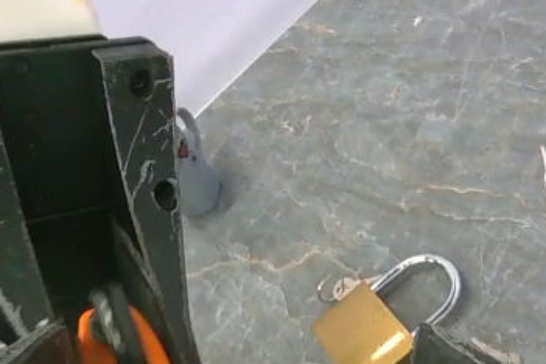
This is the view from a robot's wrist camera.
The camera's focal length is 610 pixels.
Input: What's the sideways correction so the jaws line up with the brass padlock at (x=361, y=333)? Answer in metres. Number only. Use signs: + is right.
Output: +0.076
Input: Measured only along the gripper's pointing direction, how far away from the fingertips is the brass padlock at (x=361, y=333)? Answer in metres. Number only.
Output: 0.139
